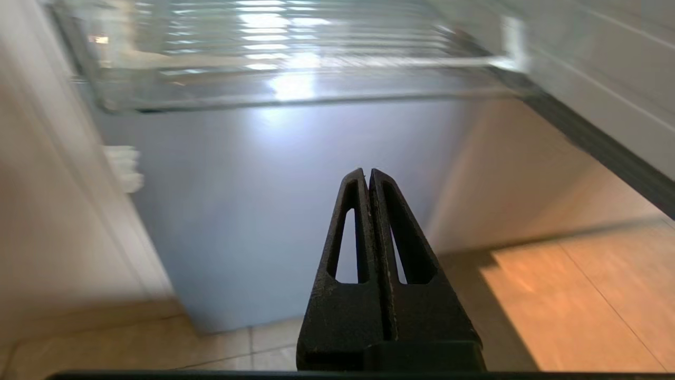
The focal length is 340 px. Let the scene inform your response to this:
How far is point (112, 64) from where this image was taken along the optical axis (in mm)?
465

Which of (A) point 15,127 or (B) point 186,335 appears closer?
(A) point 15,127

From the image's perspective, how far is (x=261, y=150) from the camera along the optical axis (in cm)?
56.9

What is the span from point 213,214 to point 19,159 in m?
0.317

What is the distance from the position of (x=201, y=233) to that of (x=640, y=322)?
1.446 meters

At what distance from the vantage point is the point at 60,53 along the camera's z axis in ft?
1.547

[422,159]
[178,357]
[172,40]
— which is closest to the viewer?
[172,40]

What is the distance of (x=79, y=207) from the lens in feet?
2.179

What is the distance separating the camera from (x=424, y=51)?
52.8 centimetres

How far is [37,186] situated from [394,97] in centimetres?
64.6

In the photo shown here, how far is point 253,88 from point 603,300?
1396mm

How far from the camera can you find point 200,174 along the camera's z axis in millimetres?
570

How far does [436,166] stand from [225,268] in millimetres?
520

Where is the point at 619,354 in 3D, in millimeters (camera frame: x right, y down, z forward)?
(910, 533, 1069)

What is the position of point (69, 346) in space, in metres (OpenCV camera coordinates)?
(-0.738, 0.443, 0.946)

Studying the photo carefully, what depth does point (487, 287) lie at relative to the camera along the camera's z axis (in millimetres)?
1192

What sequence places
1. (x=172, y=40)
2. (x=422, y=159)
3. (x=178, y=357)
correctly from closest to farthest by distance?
1. (x=172, y=40)
2. (x=422, y=159)
3. (x=178, y=357)

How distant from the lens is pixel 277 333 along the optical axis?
101.5 cm

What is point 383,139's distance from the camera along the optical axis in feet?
2.040

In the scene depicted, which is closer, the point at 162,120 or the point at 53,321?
the point at 162,120

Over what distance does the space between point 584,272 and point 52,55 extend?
162.9 centimetres

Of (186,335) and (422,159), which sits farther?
(186,335)

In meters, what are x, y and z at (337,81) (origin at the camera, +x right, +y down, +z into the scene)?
(0.004, -0.162, 0.518)
